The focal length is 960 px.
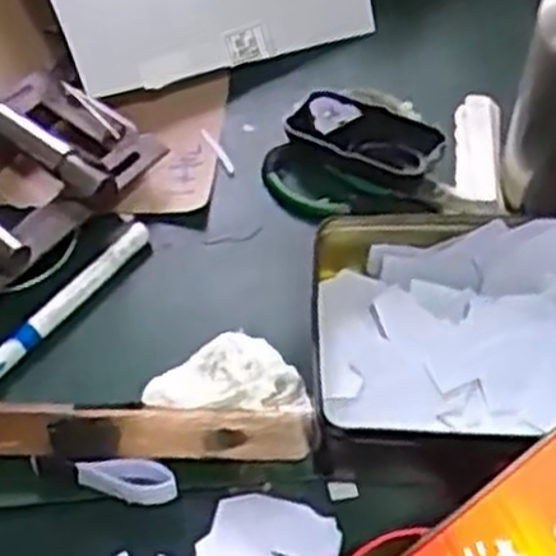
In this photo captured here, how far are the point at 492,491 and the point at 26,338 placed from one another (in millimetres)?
300

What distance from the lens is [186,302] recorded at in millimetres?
623

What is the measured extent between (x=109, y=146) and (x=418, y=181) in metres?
0.221

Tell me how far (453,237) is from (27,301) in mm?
277

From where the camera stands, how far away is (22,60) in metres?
0.793

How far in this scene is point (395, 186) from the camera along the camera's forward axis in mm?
657

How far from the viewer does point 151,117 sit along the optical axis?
2.422 feet

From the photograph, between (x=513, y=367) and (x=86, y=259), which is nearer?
(x=513, y=367)

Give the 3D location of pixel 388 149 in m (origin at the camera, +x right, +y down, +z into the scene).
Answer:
(0.077, -0.089, 0.664)

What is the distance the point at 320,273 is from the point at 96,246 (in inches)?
6.06

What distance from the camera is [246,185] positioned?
68.6 centimetres

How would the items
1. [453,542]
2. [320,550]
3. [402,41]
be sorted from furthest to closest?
[402,41]
[320,550]
[453,542]

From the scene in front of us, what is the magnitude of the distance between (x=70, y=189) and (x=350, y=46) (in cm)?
28.8

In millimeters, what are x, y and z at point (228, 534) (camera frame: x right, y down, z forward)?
(-27, 141, 535)

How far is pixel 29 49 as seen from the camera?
2.591 feet

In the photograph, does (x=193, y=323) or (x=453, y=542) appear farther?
(x=193, y=323)

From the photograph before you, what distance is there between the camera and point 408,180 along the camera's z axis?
0.651 metres

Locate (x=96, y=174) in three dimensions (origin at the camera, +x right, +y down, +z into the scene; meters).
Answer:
(-0.120, -0.069, 0.626)

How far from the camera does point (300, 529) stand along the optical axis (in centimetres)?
53.6

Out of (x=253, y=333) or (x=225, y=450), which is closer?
(x=225, y=450)

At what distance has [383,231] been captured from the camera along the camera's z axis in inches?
23.39

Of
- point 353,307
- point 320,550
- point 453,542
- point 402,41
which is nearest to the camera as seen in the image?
point 453,542

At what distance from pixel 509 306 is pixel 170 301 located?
0.701ft
